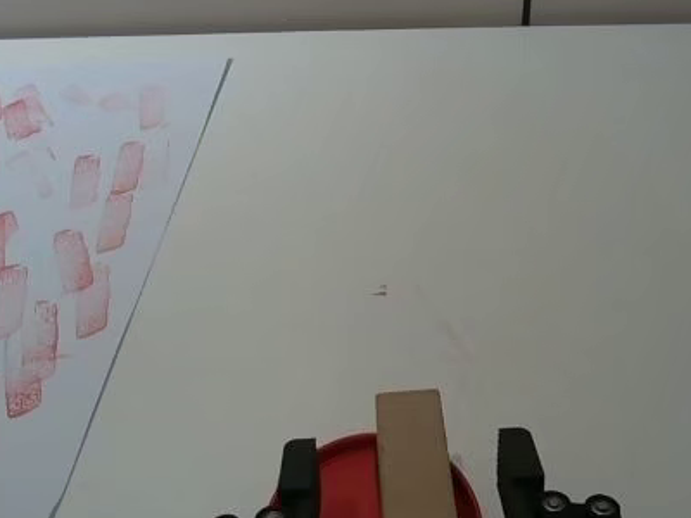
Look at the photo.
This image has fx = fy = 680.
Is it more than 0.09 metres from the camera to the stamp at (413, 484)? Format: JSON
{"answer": true}
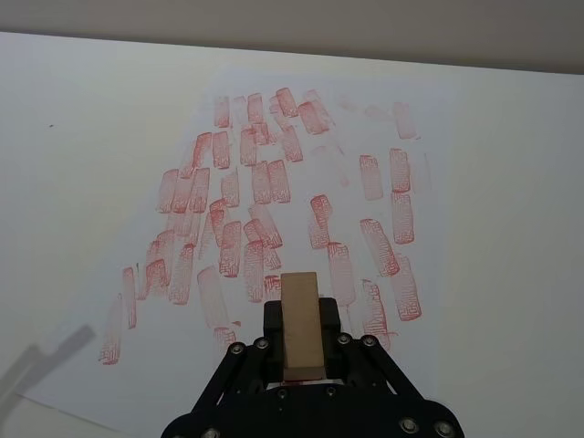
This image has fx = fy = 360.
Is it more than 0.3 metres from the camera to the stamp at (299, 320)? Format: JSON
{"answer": false}
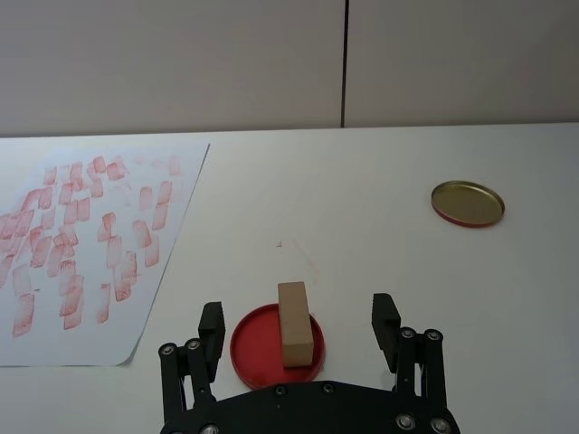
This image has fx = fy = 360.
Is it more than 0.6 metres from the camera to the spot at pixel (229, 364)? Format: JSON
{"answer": false}
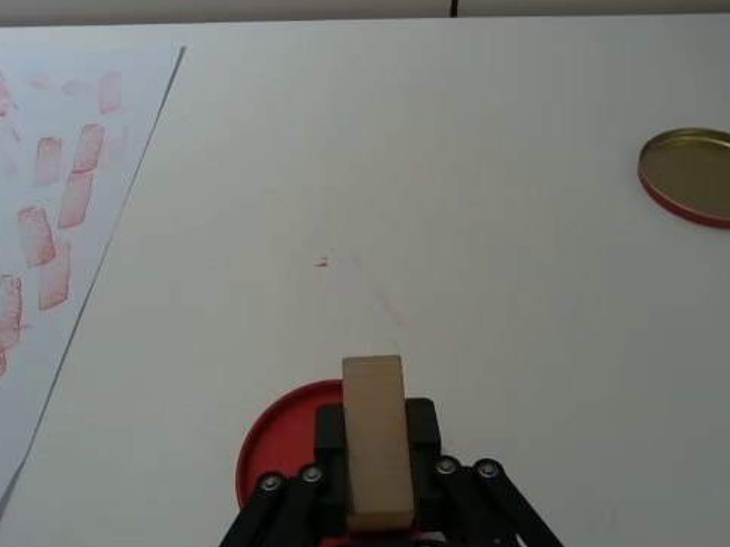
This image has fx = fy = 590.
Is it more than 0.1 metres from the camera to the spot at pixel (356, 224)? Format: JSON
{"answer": true}
